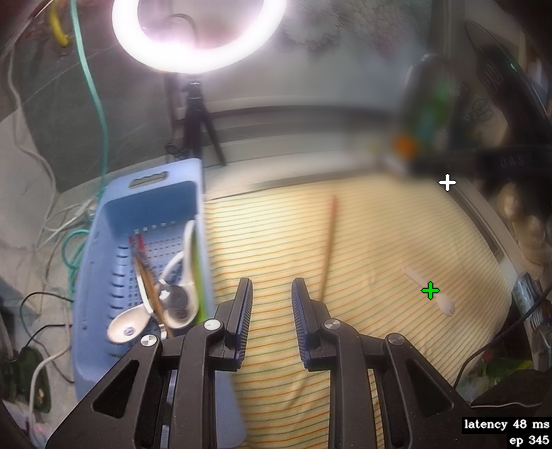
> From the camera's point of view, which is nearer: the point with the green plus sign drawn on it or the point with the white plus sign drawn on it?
The point with the green plus sign drawn on it.
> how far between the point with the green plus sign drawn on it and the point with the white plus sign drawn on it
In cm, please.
46.9 centimetres.
